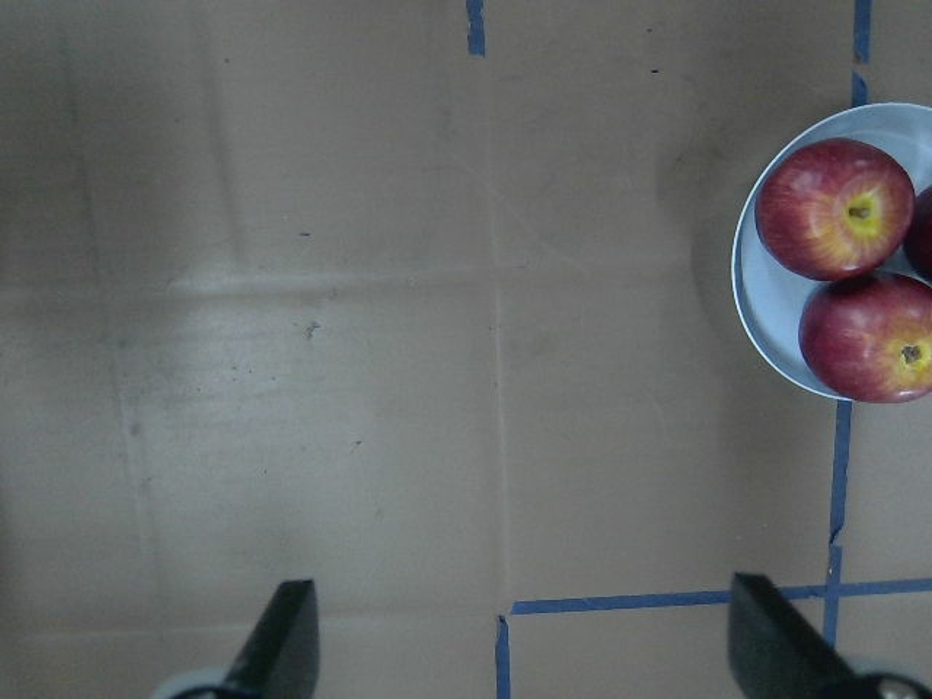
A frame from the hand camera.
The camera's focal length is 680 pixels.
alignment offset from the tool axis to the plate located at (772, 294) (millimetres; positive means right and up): (180, 65)
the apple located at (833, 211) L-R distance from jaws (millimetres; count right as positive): 181
